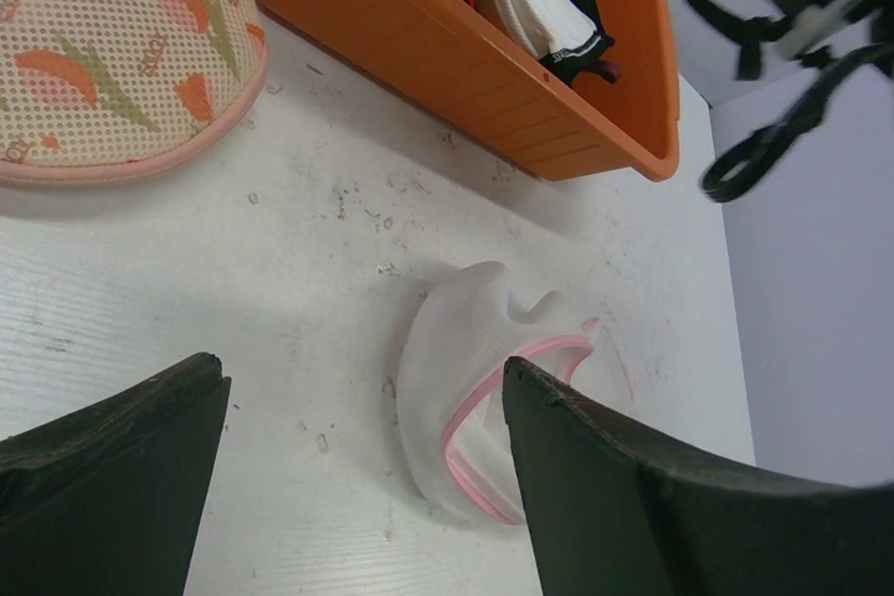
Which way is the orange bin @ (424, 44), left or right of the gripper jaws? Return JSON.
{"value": "right"}
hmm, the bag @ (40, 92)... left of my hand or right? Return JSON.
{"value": "left"}
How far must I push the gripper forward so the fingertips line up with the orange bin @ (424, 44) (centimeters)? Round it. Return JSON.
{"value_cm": 25}
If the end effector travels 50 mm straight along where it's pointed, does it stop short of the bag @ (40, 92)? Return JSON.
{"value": true}
